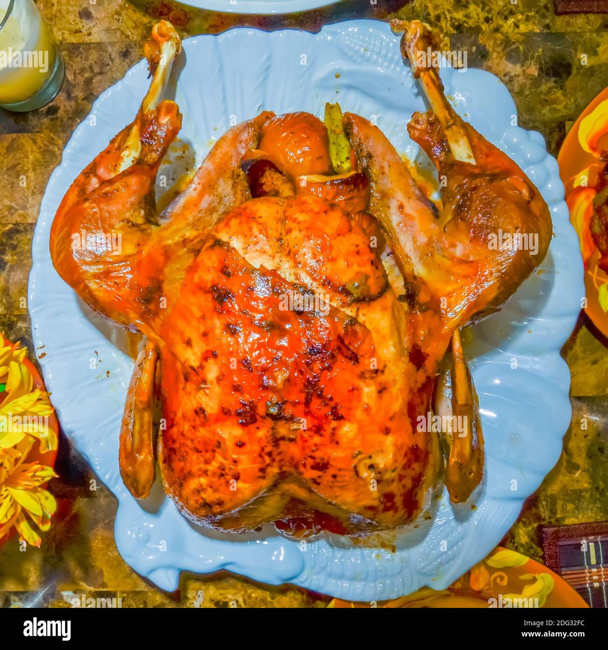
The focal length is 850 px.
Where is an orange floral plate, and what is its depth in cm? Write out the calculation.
Pixel: (491, 587)
Edge pixels: (329, 603), (564, 581)
Span in pixels = √((564 − 329)² + (603 − 581)²) = 236 px
Actual span ≈ 19.7 cm
Distance = focal length × actual span ÷ span in pixels = 850 × 19.7 ÷ 236 = 71.0 cm
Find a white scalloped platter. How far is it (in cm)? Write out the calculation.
Pixel: (493, 352)
Edge pixels: (243, 28), (395, 594)
Span in pixels = √((395 − 243)² + (594 − 28)²) = 586 px
Actual span ≈ 47.5 cm
Distance = focal length × actual span ÷ span in pixels = 850 × 47.5 ÷ 586 = 68.9 cm
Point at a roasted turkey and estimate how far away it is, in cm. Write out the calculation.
Pixel: (300, 306)
Edge pixels: (288, 115), (311, 528)
Span in pixels = √((311 − 288)² + (528 − 115)²) = 414 px
Actual span ≈ 28.9 cm
Distance = focal length × actual span ÷ span in pixels = 850 × 28.9 ÷ 414 = 59.3 cm
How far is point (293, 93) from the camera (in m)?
0.696
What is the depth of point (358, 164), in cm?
63.3
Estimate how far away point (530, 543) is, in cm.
72.8
